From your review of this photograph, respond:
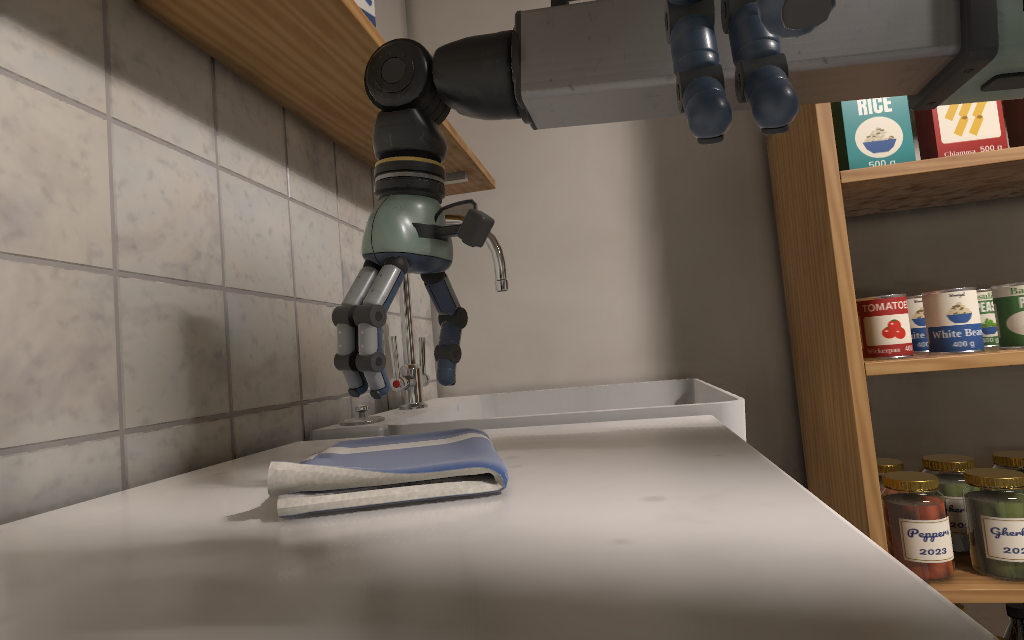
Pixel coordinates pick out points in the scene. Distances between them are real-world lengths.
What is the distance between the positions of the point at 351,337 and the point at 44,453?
27.0 centimetres

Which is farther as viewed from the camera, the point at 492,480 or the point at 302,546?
the point at 492,480

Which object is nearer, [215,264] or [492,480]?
[492,480]

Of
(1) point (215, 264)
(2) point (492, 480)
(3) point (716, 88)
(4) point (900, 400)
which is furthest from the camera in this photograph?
(4) point (900, 400)

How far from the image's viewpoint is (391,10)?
1377 millimetres

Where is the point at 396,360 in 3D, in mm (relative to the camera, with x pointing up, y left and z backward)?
(-72, 205, -1021)

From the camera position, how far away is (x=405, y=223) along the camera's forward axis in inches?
17.96

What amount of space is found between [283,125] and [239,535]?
2.275 ft

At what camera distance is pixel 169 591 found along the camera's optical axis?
248 millimetres

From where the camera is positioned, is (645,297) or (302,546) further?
(645,297)

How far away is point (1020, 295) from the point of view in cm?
93.0

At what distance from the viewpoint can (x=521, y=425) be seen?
76.4 centimetres

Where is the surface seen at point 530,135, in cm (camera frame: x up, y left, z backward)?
(44.9, -4.5, -139.9)

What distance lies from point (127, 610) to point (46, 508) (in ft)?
1.039

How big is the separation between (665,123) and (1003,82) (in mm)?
996

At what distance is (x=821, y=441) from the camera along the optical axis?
1113mm

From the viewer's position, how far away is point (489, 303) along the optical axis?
139.9 cm

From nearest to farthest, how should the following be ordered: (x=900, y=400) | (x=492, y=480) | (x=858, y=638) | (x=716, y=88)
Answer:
(x=858, y=638)
(x=716, y=88)
(x=492, y=480)
(x=900, y=400)

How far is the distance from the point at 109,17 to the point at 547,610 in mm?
677

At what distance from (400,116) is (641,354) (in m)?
0.976

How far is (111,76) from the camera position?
56.1cm

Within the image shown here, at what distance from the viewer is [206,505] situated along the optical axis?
41.9 centimetres

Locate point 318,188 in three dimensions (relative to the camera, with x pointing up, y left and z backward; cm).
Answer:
(21.4, 31.5, -93.6)
